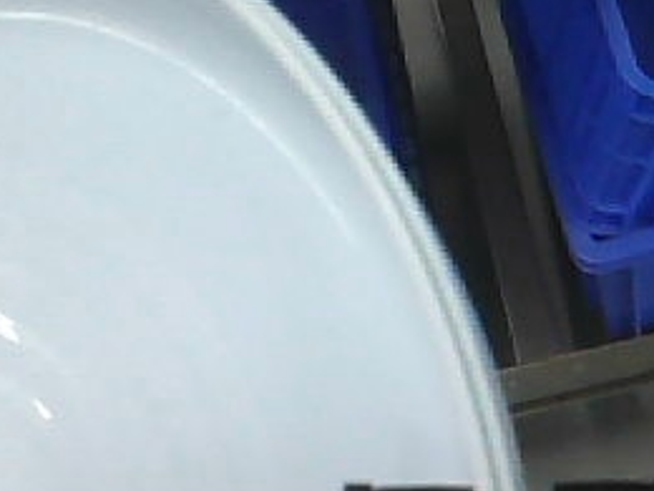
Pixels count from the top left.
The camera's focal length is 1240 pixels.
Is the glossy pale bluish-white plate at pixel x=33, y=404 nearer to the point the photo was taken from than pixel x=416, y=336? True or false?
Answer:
False.
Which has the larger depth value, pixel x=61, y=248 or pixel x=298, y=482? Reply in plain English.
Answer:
Of the two, pixel x=61, y=248 and pixel x=298, y=482, the farther is pixel x=61, y=248.
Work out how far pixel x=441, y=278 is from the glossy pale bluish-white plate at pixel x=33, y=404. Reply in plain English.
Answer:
A string stretched from pixel x=441, y=278 to the glossy pale bluish-white plate at pixel x=33, y=404 would measure 12.8 cm.
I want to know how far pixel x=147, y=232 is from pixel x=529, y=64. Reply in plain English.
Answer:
The actual distance between pixel x=147, y=232 and pixel x=529, y=64 is close to 86.6 cm.
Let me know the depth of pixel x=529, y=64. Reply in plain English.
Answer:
The camera sees pixel x=529, y=64 at a depth of 104.4 cm.
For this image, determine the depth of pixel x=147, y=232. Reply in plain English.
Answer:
By my estimate, pixel x=147, y=232 is 21.5 cm from the camera.
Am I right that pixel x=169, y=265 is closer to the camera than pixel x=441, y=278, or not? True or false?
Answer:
False.
